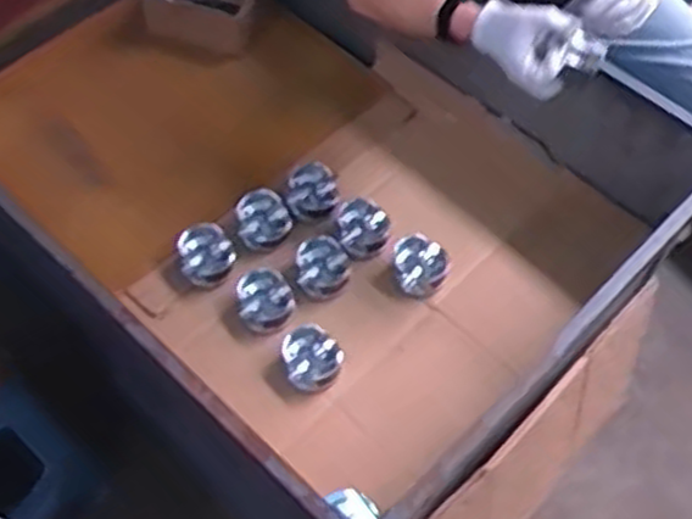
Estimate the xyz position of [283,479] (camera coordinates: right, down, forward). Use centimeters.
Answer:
(-6.2, 21.9, 88.0)

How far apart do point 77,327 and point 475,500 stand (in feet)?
2.148

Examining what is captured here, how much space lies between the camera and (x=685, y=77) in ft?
4.879

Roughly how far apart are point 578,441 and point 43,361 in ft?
2.967

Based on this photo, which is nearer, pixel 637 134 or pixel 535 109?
pixel 637 134

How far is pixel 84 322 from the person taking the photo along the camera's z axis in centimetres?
136.9

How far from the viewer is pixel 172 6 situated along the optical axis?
1471mm

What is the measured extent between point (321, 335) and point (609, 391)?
560 mm

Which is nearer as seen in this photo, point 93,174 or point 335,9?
point 93,174

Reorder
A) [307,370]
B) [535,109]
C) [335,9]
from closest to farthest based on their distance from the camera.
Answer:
[307,370] < [535,109] < [335,9]

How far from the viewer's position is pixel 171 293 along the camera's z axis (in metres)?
1.287

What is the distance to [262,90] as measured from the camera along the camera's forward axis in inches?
59.24

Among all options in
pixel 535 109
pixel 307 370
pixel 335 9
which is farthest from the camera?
pixel 335 9

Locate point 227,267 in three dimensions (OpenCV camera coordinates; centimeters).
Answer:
(-17.3, 1.2, 129.3)

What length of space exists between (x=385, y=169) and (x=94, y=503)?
733 mm

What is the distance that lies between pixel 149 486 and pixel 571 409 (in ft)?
2.269

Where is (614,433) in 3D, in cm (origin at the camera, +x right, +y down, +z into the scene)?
(50.0, 32.3, 163.3)

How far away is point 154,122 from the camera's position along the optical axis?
1.337 m

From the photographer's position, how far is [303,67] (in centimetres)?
153.4

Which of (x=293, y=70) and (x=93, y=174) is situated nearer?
(x=93, y=174)

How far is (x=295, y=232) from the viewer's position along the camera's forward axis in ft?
4.387

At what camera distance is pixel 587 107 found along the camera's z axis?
1307mm

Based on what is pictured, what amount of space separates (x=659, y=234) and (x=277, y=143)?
659 millimetres
